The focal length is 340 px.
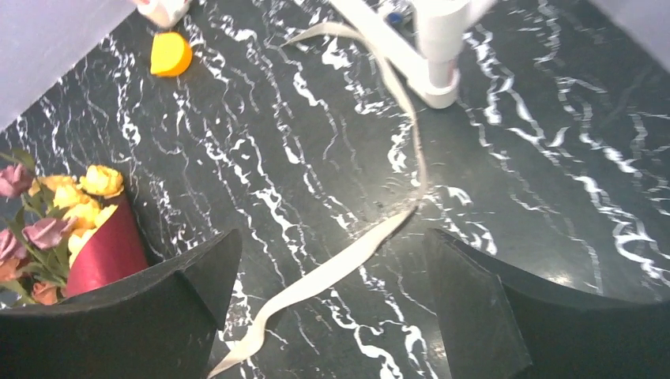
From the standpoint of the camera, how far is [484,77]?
14.08 inches

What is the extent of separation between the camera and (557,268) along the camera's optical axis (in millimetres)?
315

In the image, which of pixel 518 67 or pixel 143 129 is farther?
pixel 143 129

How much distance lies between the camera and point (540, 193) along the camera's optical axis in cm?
32.8

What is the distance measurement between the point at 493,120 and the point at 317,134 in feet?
0.632

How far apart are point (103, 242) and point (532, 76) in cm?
50.3

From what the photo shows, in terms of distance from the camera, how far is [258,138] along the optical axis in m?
0.430

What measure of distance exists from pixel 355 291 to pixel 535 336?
31.2 cm

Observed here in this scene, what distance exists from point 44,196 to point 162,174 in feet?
0.518

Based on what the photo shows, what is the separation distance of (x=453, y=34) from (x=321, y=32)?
0.786 ft

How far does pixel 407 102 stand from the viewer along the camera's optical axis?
37.6 cm

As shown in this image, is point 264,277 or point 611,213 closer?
point 611,213

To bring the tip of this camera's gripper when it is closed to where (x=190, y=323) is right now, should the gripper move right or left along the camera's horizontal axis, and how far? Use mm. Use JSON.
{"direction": "left", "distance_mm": 34}

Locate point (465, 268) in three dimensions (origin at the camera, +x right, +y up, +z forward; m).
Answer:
(0.039, -0.023, 0.101)

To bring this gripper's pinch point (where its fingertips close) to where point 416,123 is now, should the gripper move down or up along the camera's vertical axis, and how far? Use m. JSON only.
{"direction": "up", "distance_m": 0.093}

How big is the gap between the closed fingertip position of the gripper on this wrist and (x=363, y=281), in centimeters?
23.5

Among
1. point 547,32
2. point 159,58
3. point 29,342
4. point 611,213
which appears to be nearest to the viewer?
point 29,342

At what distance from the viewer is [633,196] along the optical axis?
0.305 m

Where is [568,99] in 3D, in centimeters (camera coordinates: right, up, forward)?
(22.7, 9.2, 33.1)

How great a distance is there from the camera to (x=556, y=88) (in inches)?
13.21

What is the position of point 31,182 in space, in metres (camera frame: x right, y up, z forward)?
(-0.412, 0.014, 0.459)

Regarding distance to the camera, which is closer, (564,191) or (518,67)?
(564,191)

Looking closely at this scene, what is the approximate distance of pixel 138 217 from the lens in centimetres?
47.1

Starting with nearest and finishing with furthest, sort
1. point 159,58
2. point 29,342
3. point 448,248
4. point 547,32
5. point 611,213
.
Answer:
point 29,342, point 448,248, point 611,213, point 547,32, point 159,58

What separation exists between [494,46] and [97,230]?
19.28 inches

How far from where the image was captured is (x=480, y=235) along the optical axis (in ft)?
1.112

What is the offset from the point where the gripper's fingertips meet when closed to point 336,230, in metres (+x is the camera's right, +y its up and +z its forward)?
(0.009, -0.024, 0.235)
